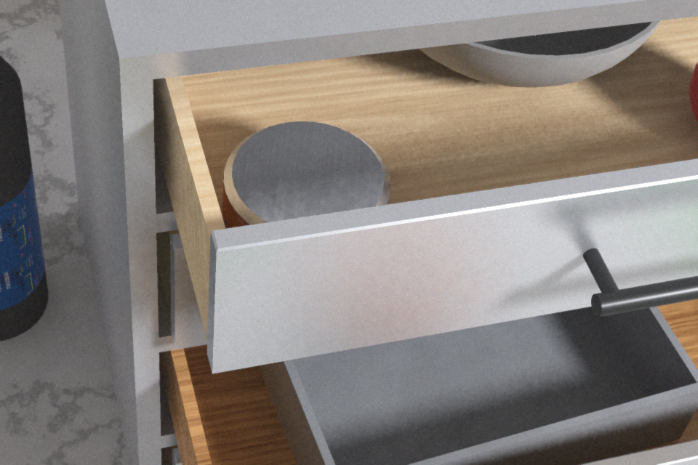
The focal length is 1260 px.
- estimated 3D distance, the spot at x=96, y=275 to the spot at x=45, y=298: 6 cm
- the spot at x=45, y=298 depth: 102 cm
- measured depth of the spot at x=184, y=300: 70 cm
